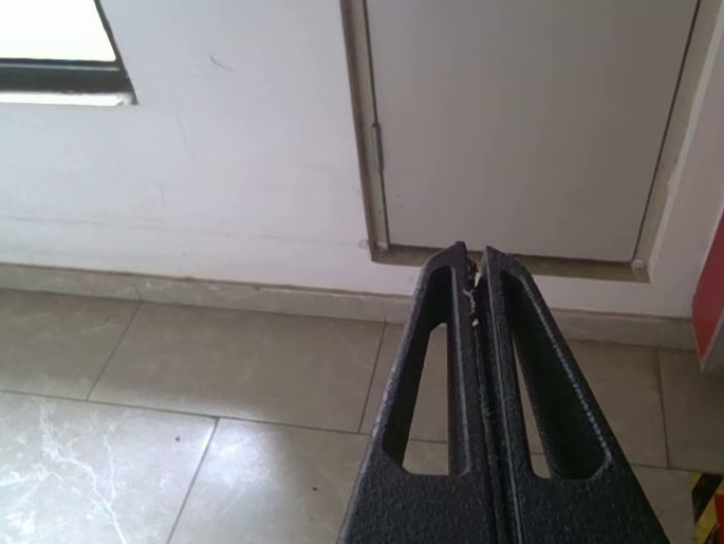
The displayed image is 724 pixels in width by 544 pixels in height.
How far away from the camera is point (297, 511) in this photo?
127.5cm

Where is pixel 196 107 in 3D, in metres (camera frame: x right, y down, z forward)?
(-0.294, -0.295, 1.283)

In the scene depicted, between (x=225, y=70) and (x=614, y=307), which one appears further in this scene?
(x=614, y=307)

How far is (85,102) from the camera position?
1.329 metres

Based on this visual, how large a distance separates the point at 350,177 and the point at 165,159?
36.6cm

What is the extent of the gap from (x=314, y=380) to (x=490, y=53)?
74.9 cm

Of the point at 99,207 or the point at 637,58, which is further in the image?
the point at 99,207

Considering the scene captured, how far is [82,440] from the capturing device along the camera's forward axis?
1.433 meters

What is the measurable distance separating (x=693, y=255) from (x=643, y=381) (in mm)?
287

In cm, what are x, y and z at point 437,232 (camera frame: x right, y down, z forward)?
(15.7, -8.2, 142.1)

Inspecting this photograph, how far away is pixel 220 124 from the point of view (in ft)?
4.260

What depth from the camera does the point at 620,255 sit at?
4.448 ft

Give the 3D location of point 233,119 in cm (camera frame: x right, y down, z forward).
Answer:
(-22.9, -27.6, 128.5)

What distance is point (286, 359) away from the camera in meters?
1.522

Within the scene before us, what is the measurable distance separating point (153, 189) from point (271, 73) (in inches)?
15.82

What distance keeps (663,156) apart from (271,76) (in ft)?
2.264

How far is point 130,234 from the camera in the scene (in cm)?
155.6

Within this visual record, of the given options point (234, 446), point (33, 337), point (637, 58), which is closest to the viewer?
point (637, 58)

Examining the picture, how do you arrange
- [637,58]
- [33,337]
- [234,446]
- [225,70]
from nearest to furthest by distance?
1. [637,58]
2. [225,70]
3. [234,446]
4. [33,337]

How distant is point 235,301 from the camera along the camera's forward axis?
161.8cm

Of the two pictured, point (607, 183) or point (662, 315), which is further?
point (662, 315)

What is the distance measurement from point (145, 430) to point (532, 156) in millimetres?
935

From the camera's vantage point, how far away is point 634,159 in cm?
119.9
